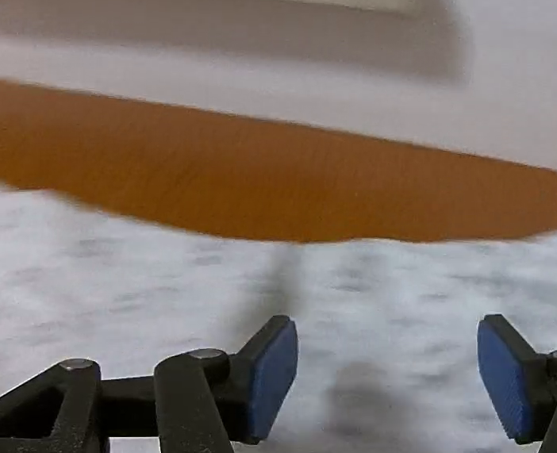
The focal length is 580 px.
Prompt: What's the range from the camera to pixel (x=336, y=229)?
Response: Roughly 26.7 cm.

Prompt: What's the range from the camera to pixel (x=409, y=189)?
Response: Roughly 29.1 cm.

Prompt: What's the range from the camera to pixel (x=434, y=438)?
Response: Roughly 15.1 cm.

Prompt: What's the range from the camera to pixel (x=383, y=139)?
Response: Roughly 33.2 cm.

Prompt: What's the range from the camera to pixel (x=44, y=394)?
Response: Roughly 8.9 cm.

